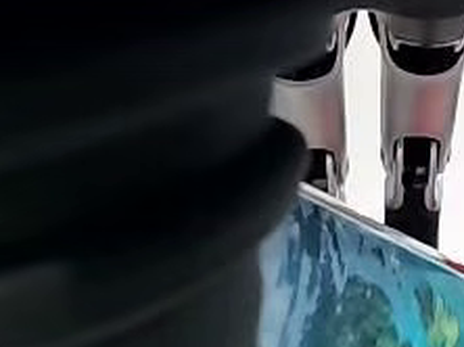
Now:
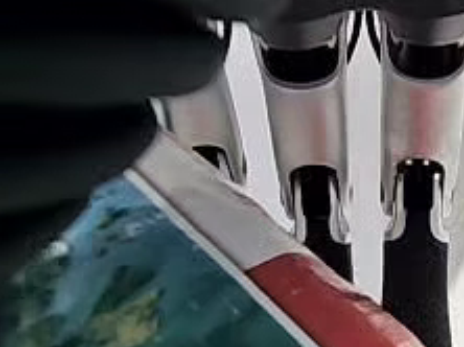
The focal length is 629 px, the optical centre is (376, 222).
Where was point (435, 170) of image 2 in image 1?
on the gripper
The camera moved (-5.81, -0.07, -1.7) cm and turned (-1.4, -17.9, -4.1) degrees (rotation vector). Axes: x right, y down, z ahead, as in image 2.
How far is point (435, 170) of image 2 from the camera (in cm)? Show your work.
Same point in image 1: it moves with the camera, so can't triangulate
Depth by eye ≈ 14.6 cm
